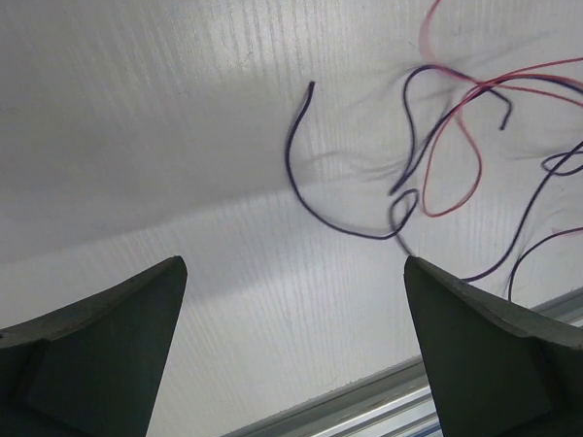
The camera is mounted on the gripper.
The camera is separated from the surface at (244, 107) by 6.3 in.
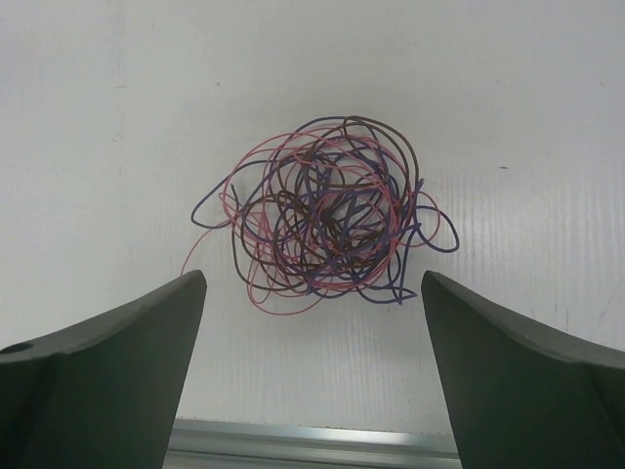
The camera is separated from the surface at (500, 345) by 3.5 in.
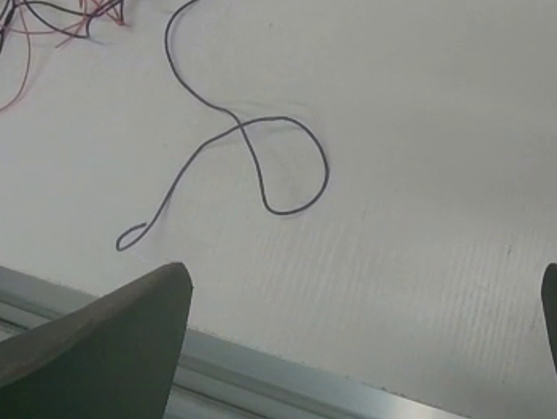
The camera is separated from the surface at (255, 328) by 14.2 in.
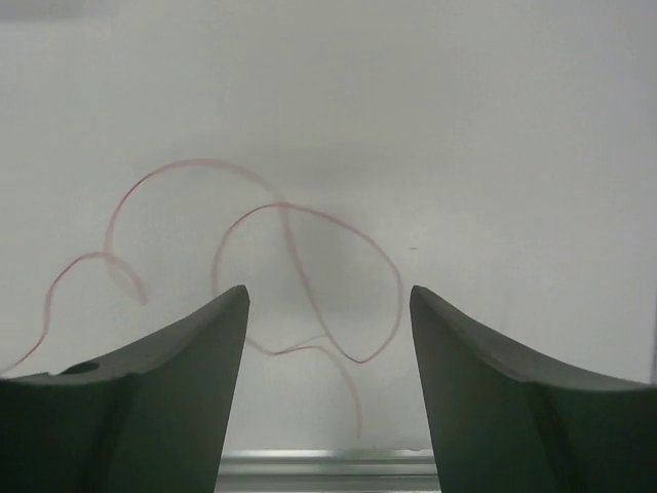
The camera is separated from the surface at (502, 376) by 2.8 in.
